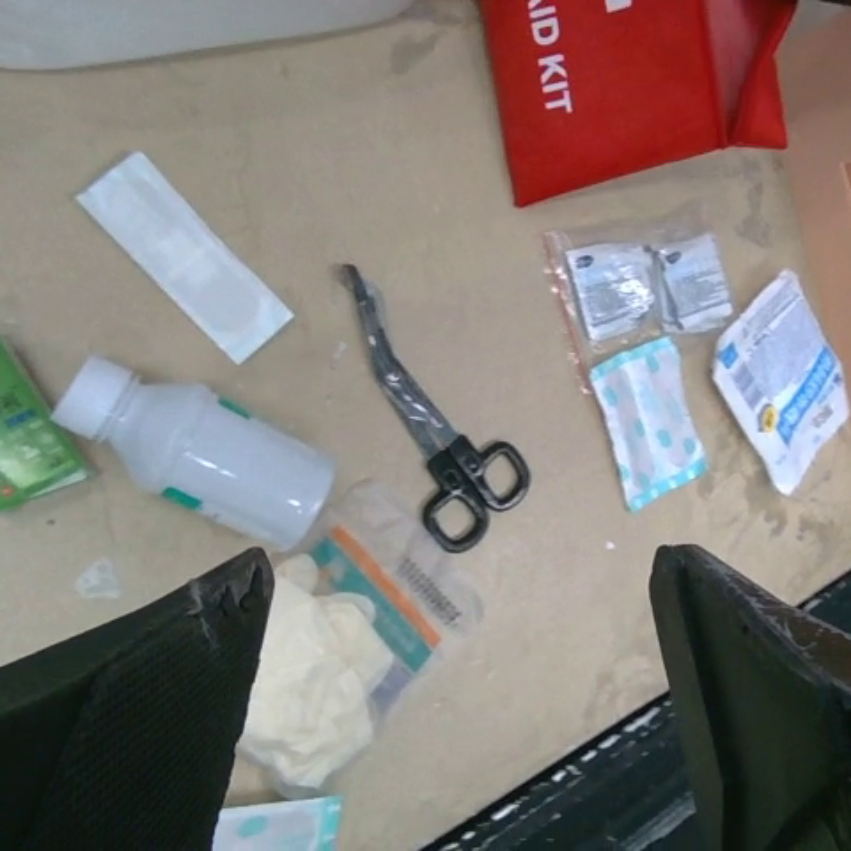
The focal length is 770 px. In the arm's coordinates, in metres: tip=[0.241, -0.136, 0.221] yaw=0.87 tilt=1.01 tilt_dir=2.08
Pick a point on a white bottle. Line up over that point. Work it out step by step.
White bottle: pixel (204, 456)
Where the gripper would land: (278, 525)
Error right in the picture ≈ -0.028 m
Error up in the picture ≈ 0.026 m
Picture right, in the arm's axes = (cos(yaw), sin(yaw)) = (cos(0.87), sin(0.87)) = (0.645, 0.764)
Picture up, in the arm's axes = (-sin(yaw), cos(yaw)) = (-0.764, 0.645)
Move = error right × picture right + error up × picture up = -0.028 × (0.645, 0.764) + 0.026 × (-0.764, 0.645) = (-0.038, -0.005) m
Target = tip + move = (0.241, -0.136) + (-0.038, -0.005) = (0.203, -0.141) m
Length of the move = √((-0.038)² + (-0.005)²) = 0.038 m
Lined up to begin with (within 0.02 m)? 0.038 ≥ 0.02, so no
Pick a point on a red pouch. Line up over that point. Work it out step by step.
Red pouch: pixel (633, 78)
Where the gripper would land: (278, 525)
Error right in the picture ≈ 0.153 m
Error up in the picture ≈ 0.211 m
Picture right, in the arm's axes = (cos(yaw), sin(yaw)) = (cos(0.87), sin(0.87)) = (0.645, 0.764)
Picture up, in the arm's axes = (-sin(yaw), cos(yaw)) = (-0.764, 0.645)
Move = error right × picture right + error up × picture up = 0.153 × (0.645, 0.764) + 0.211 × (-0.764, 0.645) = (-0.063, 0.253) m
Target = tip + move = (0.241, -0.136) + (-0.063, 0.253) = (0.178, 0.117) m
Length of the move = √((-0.063)² + 0.253²) = 0.261 m
Lined up to begin with (within 0.02 m)? 0.261 ≥ 0.02, so no
